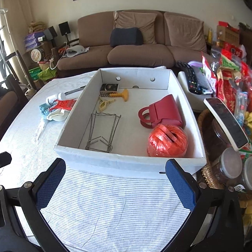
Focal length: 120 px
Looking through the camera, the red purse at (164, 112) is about 33.3 centimeters away.
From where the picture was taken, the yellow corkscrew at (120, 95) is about 48.4 centimeters away.
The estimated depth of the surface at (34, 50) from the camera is 116.3 centimeters.
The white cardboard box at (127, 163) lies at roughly 20.5 centimeters from the camera.
